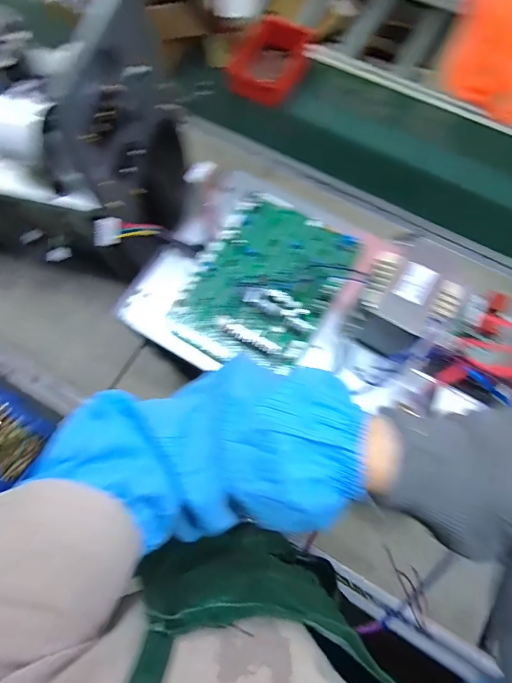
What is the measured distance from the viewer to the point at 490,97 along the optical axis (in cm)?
38.9

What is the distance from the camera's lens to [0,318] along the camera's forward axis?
0.714 metres

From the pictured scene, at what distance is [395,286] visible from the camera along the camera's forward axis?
36.9 cm

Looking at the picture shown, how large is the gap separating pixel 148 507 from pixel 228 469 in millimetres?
53

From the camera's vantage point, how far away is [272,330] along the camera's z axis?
0.423 m

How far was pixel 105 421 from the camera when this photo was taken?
0.234 meters

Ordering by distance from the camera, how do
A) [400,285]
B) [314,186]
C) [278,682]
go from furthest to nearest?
[314,186] > [400,285] > [278,682]

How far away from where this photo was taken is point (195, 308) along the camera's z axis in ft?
1.422

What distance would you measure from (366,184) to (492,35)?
1.408 feet

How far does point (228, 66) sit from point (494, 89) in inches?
26.40

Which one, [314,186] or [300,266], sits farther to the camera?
[314,186]

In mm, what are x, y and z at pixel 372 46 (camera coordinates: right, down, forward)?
(311, -787, 1001)

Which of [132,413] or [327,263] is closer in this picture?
[132,413]

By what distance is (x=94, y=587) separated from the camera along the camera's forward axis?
7.61 inches

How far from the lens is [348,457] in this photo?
0.703 feet

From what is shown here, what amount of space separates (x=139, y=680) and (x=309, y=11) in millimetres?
1416

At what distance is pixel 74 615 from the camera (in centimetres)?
17.9

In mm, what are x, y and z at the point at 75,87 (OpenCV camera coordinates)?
(-193, -272, 402)

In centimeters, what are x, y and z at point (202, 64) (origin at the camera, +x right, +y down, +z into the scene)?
(-12.6, -65.2, 88.5)

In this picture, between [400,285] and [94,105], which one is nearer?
[400,285]

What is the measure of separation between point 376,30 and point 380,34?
14 millimetres

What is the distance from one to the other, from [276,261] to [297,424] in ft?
0.884

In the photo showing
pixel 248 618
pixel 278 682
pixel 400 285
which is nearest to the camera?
pixel 278 682
